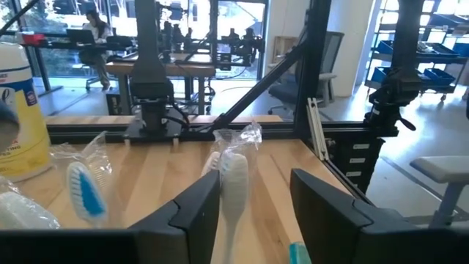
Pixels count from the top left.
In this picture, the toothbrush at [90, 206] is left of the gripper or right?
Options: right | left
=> left
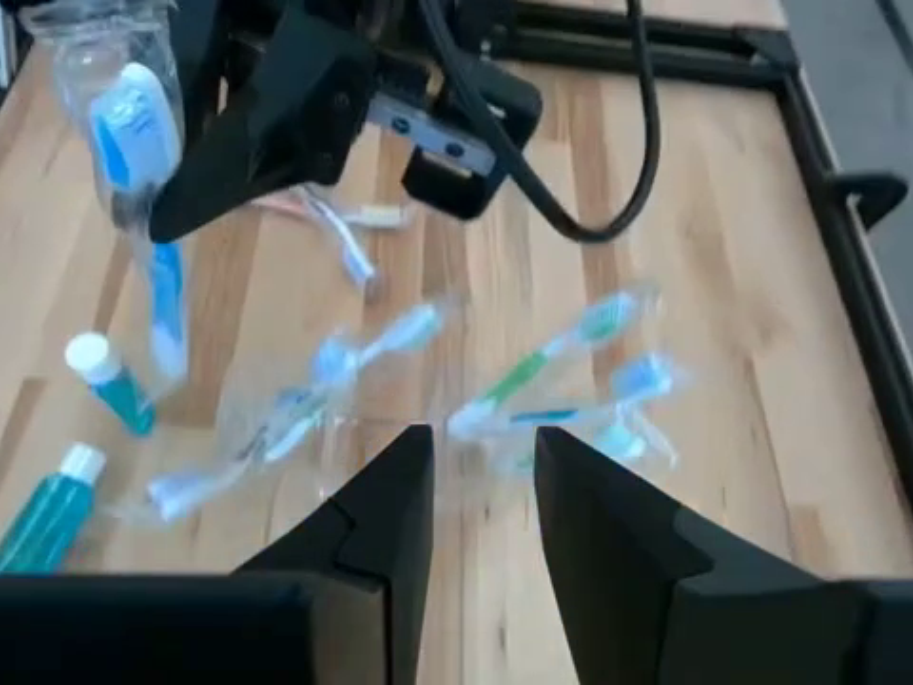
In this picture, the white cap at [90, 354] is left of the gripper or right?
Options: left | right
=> left
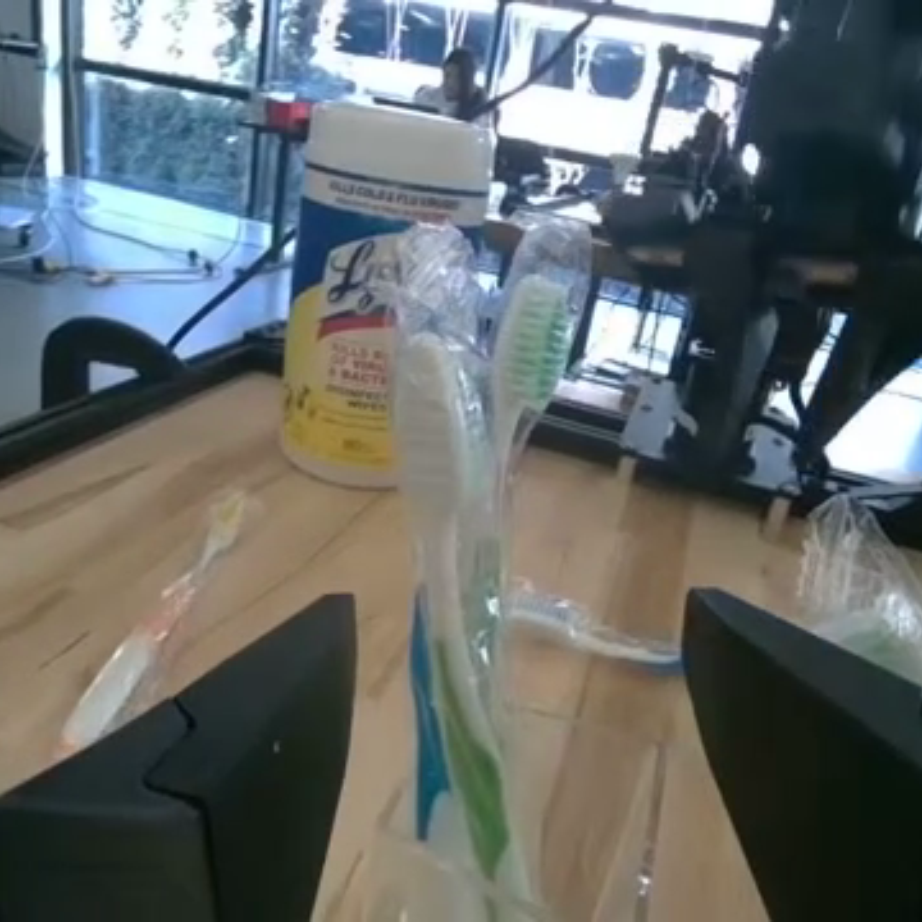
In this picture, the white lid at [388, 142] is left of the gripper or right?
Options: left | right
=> left
